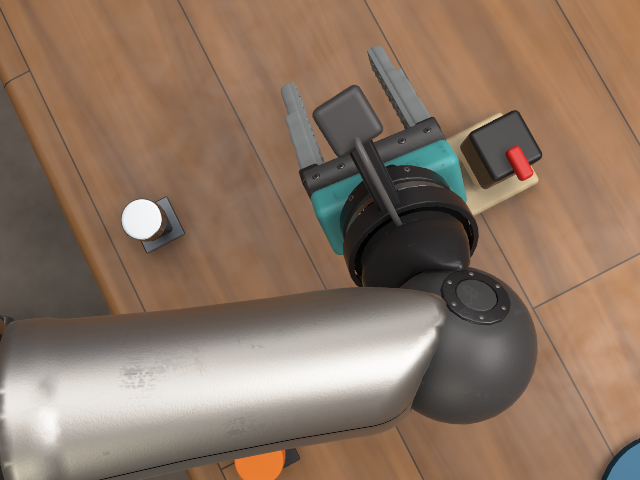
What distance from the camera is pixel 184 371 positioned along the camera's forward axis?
21.4 cm

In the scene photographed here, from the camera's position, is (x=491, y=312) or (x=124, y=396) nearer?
(x=124, y=396)

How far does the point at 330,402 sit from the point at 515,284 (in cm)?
30.4

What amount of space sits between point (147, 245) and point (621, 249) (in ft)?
1.257

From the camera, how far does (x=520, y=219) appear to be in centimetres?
49.3

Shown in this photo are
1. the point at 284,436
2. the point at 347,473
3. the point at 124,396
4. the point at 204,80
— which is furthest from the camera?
the point at 204,80

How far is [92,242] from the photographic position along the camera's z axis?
19.87 inches

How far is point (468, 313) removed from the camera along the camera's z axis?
0.242 meters

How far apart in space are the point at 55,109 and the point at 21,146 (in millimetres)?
848

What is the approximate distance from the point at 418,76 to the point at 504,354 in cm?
32.2

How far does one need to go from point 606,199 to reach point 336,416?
35.9 centimetres

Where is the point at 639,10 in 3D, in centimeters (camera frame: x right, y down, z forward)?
(26.4, -19.0, 50.3)

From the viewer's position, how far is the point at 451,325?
242mm

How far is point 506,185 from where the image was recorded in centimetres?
48.7

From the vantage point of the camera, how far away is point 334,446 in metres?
0.483

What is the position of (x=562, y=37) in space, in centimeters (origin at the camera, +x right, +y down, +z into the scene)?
(20.1, -16.8, 50.4)

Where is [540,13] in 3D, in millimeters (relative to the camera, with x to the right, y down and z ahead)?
(183, -188, 507)

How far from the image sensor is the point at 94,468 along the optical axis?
207mm

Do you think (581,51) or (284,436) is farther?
(581,51)

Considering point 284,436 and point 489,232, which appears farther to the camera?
point 489,232

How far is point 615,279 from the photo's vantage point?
486 mm

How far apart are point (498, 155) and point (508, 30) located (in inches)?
5.71

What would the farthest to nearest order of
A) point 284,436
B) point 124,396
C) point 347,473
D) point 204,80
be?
1. point 204,80
2. point 347,473
3. point 284,436
4. point 124,396
